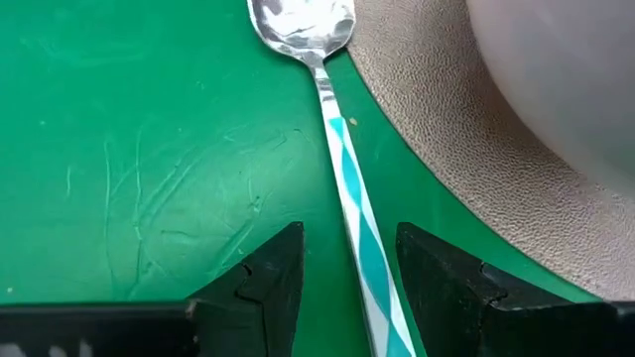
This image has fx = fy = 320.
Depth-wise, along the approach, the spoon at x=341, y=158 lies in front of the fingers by 0.019 meters.
